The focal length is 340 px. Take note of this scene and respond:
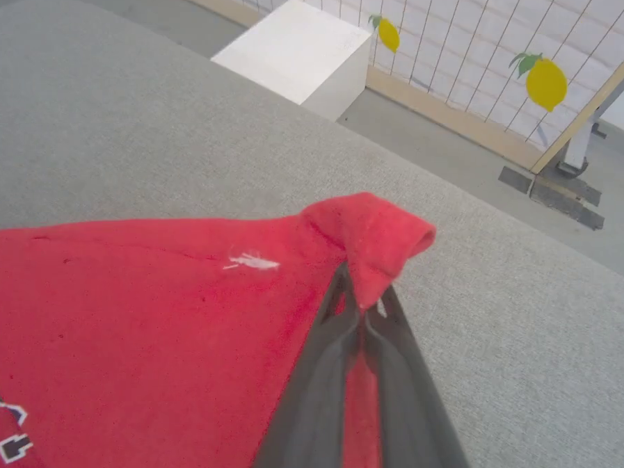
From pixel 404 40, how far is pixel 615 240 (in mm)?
625

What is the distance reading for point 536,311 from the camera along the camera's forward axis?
0.838ft

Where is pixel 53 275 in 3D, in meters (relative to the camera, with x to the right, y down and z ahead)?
(-0.148, 0.024, 0.210)

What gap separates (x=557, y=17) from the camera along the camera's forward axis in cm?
51.0

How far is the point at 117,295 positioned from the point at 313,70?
2.032 ft

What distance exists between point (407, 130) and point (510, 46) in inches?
11.04

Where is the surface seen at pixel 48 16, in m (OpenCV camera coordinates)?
(-0.311, -0.258, 0.429)

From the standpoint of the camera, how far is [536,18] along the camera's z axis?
1.737ft

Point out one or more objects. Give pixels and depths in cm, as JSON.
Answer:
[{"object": "lemon-print grid panel", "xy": [527, 59], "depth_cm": 58.4}]

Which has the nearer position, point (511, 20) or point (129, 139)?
point (129, 139)

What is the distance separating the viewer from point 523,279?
0.270m

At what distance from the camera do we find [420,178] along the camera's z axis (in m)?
0.326

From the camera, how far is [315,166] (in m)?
0.319

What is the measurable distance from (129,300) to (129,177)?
13.9cm

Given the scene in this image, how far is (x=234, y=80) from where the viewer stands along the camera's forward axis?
14.72 inches

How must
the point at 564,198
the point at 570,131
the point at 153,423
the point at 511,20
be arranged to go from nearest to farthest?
the point at 153,423
the point at 511,20
the point at 570,131
the point at 564,198

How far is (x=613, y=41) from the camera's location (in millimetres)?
482

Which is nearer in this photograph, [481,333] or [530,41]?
[481,333]
